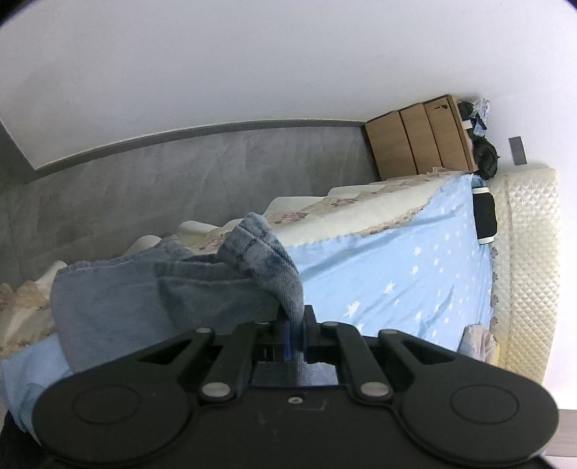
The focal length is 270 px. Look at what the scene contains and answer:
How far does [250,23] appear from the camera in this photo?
34.5cm

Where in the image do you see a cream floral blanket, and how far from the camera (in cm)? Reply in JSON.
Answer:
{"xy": [361, 209], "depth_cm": 57.0}

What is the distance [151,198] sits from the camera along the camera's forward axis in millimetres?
755

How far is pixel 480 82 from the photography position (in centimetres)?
77.1

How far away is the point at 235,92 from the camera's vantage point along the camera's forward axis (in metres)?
0.630

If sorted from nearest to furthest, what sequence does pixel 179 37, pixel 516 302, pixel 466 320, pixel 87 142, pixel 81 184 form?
pixel 179 37 → pixel 87 142 → pixel 81 184 → pixel 466 320 → pixel 516 302

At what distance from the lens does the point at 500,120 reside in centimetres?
106.2

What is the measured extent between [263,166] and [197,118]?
35.3 centimetres

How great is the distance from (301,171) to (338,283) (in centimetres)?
76.8

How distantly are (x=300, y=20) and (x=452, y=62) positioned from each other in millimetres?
581

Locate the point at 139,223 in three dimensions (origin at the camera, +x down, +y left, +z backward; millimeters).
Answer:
(-70, 497, -733)

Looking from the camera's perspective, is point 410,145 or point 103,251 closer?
point 103,251

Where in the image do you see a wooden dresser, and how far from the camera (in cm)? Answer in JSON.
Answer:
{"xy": [418, 141], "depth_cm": 116.3}

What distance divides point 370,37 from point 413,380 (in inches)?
26.23

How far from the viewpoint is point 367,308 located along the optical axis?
0.519 meters

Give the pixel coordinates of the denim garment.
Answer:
[162,289]

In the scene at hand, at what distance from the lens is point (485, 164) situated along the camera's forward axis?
1048mm

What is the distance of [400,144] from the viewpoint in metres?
1.239

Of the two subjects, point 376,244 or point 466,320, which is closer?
point 376,244

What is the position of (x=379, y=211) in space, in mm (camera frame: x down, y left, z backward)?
(-81, -191, -594)
